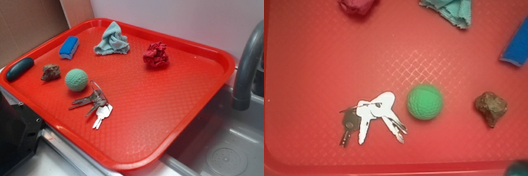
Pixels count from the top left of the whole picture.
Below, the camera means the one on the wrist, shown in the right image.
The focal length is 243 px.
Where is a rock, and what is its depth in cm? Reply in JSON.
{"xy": [491, 108], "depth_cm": 27.5}
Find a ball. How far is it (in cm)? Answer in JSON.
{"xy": [425, 101], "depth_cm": 25.8}
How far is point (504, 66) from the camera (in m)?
0.30
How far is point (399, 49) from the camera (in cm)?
29.7
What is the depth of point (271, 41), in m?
0.30
